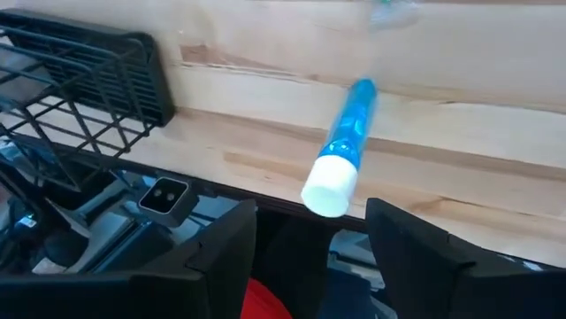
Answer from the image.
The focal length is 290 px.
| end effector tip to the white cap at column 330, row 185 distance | 1 cm |
